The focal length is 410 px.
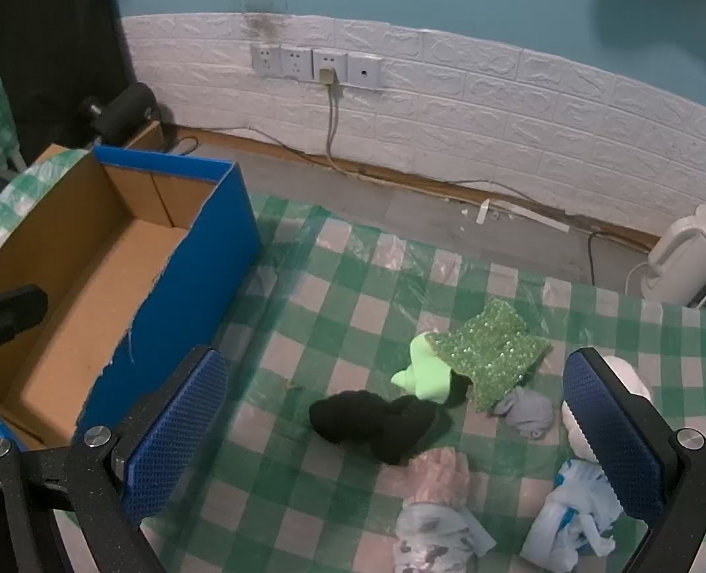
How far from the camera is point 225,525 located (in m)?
0.265

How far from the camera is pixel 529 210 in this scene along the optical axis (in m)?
0.916

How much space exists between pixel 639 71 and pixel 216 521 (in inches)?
35.61

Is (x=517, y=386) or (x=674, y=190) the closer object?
(x=517, y=386)

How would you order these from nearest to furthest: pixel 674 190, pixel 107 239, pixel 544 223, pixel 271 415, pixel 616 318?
pixel 271 415
pixel 616 318
pixel 107 239
pixel 674 190
pixel 544 223

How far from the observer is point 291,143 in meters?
1.042

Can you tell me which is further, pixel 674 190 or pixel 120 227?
pixel 674 190

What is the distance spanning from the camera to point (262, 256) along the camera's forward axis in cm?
41.8

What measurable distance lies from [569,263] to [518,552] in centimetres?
74.8

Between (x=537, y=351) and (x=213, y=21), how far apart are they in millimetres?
989

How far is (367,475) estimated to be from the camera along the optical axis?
30.3 centimetres

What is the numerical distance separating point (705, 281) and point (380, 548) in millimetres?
843

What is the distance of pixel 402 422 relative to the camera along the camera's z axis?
0.959ft

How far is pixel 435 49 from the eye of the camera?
2.277ft

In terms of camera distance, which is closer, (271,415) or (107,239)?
(271,415)

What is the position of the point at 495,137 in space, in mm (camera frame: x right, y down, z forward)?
(308, -322, 807)

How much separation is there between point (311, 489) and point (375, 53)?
31.25 inches

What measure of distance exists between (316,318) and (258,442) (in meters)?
0.124

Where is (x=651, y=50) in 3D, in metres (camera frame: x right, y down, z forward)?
(0.540, -0.419, 0.499)

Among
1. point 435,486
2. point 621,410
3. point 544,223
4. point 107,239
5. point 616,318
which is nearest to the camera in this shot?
point 621,410

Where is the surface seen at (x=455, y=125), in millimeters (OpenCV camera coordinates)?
(222, -350, 821)

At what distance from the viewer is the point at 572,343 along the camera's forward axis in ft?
1.161

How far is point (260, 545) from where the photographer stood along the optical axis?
261 mm
